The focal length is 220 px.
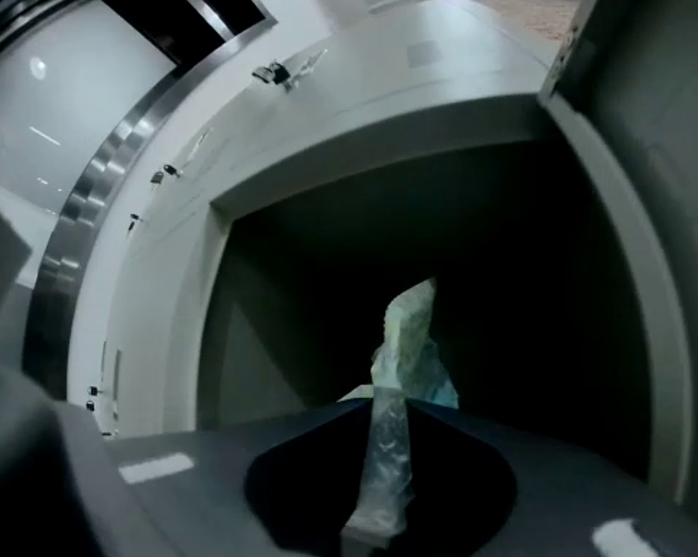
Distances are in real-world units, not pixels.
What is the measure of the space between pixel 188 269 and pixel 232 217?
5.6 cm

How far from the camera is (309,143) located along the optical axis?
0.125m

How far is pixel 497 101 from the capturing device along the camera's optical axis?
7.4 cm

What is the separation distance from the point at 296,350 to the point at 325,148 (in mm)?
192

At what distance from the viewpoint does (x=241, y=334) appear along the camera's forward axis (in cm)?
18.4

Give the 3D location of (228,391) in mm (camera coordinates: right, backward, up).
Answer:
(-103, -162, -91)

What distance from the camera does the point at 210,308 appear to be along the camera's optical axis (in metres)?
0.165

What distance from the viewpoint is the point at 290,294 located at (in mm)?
234

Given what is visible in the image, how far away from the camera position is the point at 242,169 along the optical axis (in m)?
0.159

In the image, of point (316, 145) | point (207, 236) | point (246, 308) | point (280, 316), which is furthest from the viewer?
point (280, 316)

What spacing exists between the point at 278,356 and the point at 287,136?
7.57 inches

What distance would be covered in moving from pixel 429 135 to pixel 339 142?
0.050 metres

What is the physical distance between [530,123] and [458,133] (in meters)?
0.038

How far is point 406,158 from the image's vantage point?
11.3cm

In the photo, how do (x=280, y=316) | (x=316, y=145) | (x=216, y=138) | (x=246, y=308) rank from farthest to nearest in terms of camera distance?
(x=216, y=138), (x=280, y=316), (x=246, y=308), (x=316, y=145)

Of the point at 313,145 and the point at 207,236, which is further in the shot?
the point at 207,236

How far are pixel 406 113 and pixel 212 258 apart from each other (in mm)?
172

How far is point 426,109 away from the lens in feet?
0.298

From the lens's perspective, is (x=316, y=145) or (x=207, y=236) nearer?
(x=316, y=145)

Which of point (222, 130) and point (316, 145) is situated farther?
point (222, 130)

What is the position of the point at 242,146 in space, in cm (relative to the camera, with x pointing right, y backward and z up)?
(-10.1, -18.3, 12.1)

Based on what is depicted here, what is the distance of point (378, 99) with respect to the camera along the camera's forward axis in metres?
0.109

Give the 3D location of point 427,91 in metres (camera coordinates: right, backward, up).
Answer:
(0.038, -0.094, 0.102)
